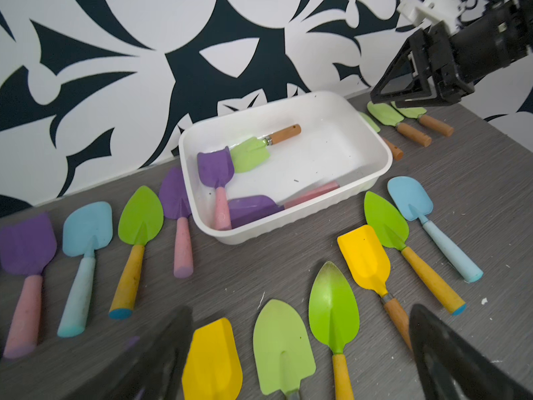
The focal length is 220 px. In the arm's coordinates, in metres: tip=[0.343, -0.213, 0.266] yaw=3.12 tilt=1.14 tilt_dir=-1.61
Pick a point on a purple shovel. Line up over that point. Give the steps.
Purple shovel: pixel (172, 195)
Spot straight below the gripper: (292, 361)
Offset right in the picture ≈ -0.227 m
Offset up in the picture ≈ 0.241 m
Picture right, in the arm's axes = (cos(yaw), sin(yaw)) = (cos(3.12), sin(3.12)) = (-1.000, 0.022)
Picture up, in the arm's axes = (-sin(yaw), cos(yaw)) = (-0.022, -1.000)
Move = offset right × picture right + offset up × picture up = -0.227 × (-1.000, 0.022) + 0.241 × (-0.022, -1.000) = (0.222, -0.246) m
Target = tip + move = (0.343, -0.213) + (0.222, -0.246) = (0.565, -0.459) m
Length of the move = √(0.222² + (-0.246)²) = 0.331 m
Already lined up (within 0.02 m)? 0.331 ≥ 0.02, so no
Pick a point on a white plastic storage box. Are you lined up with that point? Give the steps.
White plastic storage box: pixel (339, 150)
Spot straight below the gripper: (292, 361)
Offset right in the picture ≈ 0.103 m
Offset up in the picture ≈ 0.359 m
Picture right, in the arm's axes = (cos(yaw), sin(yaw)) = (cos(3.12), sin(3.12)) = (-1.000, 0.022)
Picture up, in the arm's axes = (-sin(yaw), cos(yaw)) = (-0.022, -1.000)
Move = offset right × picture right + offset up × picture up = 0.103 × (-1.000, 0.022) + 0.359 × (-0.022, -1.000) = (-0.111, -0.357) m
Target = tip + move = (0.343, -0.213) + (-0.111, -0.357) = (0.232, -0.570) m
Length of the move = √((-0.111)² + (-0.357)²) = 0.374 m
Lined up (within 0.02 m)? 0.374 ≥ 0.02, so no
